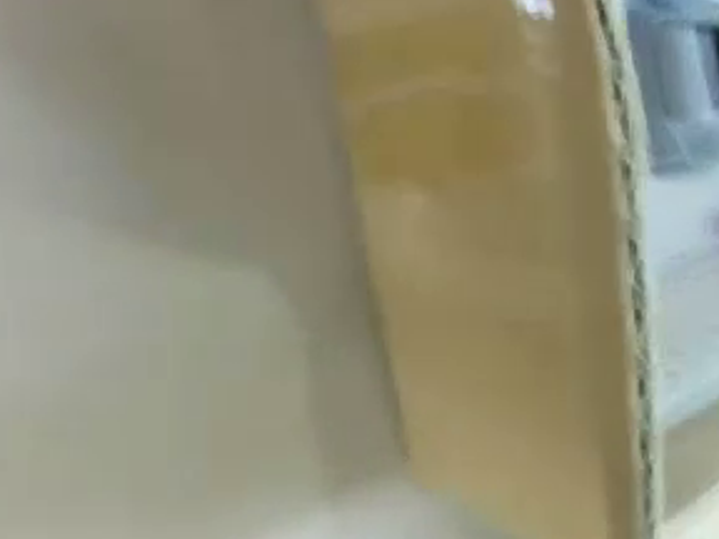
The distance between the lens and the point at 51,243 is 24.2 centimetres.
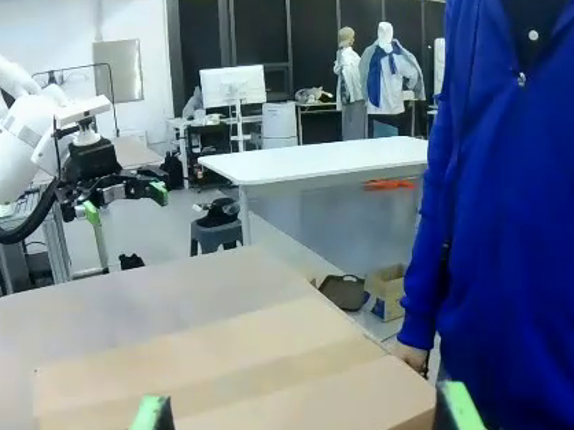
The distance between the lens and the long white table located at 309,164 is 191.2 centimetres.
